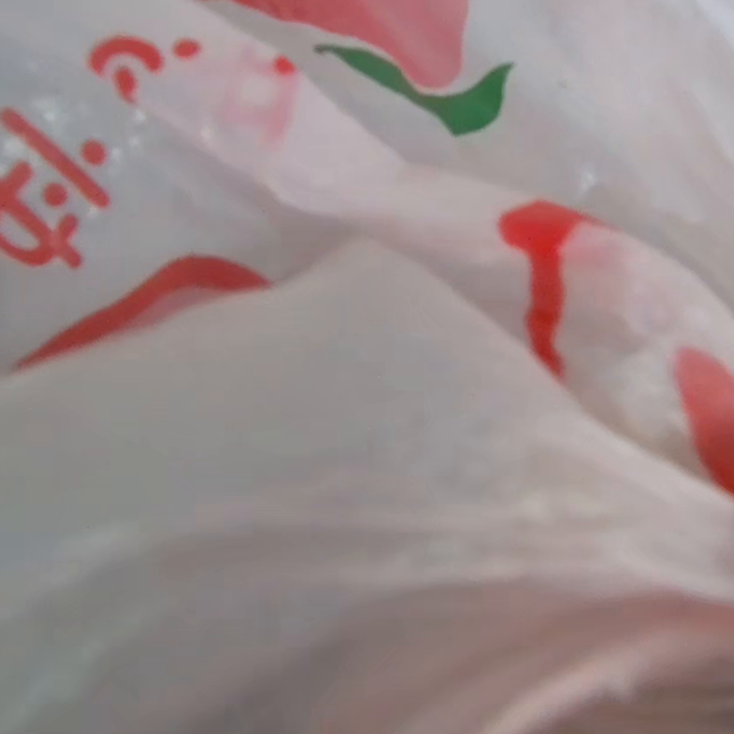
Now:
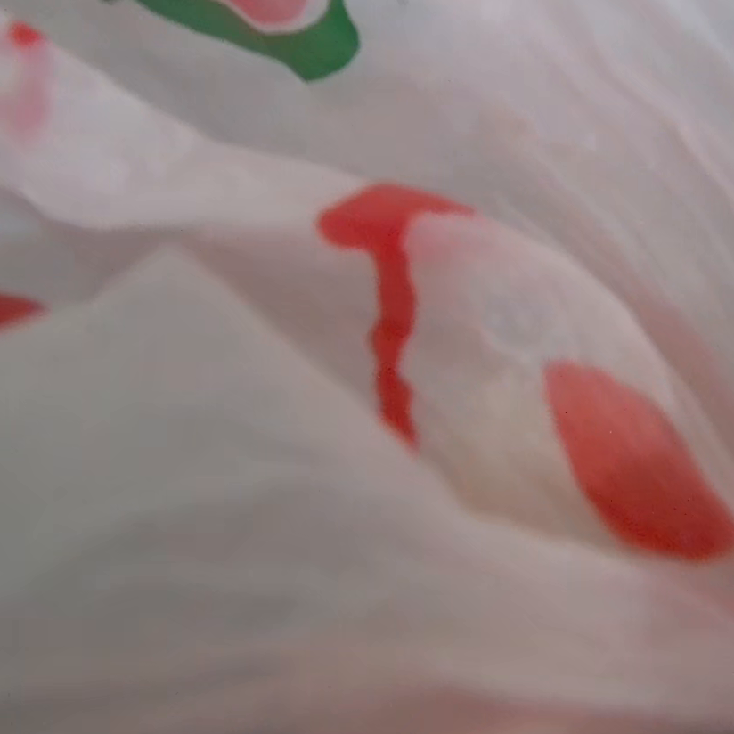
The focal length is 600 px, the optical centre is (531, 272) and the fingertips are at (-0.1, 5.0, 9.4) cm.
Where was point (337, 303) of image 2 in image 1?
[496, 293]
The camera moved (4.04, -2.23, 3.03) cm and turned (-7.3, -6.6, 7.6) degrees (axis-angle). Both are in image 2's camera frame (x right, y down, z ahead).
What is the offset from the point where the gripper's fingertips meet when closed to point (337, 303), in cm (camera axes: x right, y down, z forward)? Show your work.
Match in image 1: (496, 293)
Lens distortion: small
Corrected for the turn = (496, 293) rotated by (7.3, 6.6, -7.6) degrees = (563, 216)
Parallax in x = 563 - 337 = 226 px
Pixels from centre = 563 - 531 = 32 px
Depth = (focal length * move right - pixels from centre * move ahead) / parallax = (600 * 4.04 - 32 * 3.03) / 226 = (2424 - 96.96) / 226 = 2327.04 / 226 = 10.3 cm
Right of the camera = (x - centre x) * depth / focal length = (337 - 531) * 10.3 / 600 = -3.3 cm
Down from the camera = (y - centre y) * depth / focal length = (303 - 272) * 10.3 / 600 = 0.5 cm
From the fingertips = (right, down, depth) - fingertips = (-3.3, 0.5, 10.3) - (-0.1, 5.0, 9.4) = (-3.2, -4.5, 0.9) cm
Is that point where the fingertips would close? no
